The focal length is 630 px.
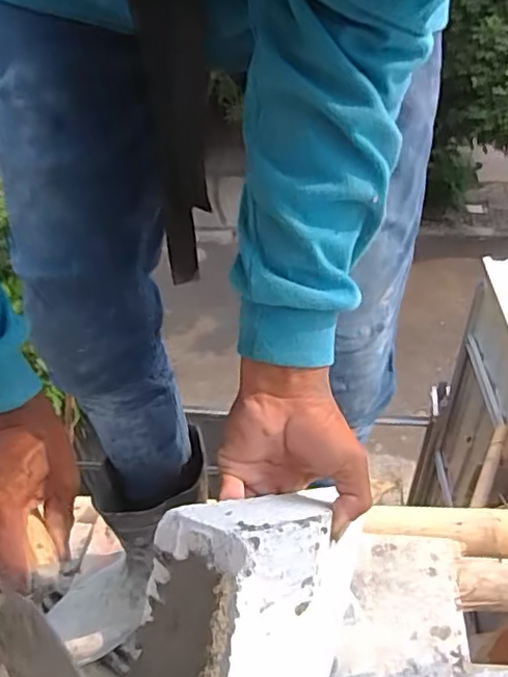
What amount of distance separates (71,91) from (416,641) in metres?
0.729

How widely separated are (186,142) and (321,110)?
0.144 meters

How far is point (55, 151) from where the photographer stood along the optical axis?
504 millimetres

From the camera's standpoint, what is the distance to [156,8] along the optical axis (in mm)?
443

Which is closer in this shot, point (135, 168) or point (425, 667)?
point (135, 168)

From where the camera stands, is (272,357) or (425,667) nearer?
(272,357)

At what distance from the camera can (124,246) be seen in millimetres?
539

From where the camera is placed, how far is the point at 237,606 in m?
0.308

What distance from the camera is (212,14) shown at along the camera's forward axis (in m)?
0.419

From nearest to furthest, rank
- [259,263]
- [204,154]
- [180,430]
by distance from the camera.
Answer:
[259,263], [204,154], [180,430]

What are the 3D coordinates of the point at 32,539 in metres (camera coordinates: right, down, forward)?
(-0.150, 0.139, 0.431)

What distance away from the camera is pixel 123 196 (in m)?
0.522

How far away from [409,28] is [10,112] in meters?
0.292

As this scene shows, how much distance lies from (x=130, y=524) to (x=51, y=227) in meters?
0.339

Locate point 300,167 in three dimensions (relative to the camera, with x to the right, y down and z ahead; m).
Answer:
(0.028, -0.092, 0.371)

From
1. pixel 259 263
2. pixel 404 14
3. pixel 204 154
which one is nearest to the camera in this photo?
pixel 404 14

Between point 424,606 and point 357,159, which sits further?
point 424,606

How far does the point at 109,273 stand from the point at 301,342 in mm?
203

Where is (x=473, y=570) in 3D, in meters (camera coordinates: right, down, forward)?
(0.326, 0.345, 0.865)

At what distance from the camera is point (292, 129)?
0.369 metres

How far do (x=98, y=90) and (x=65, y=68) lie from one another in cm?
2.4

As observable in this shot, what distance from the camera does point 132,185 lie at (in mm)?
522

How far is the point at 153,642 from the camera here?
0.335 m
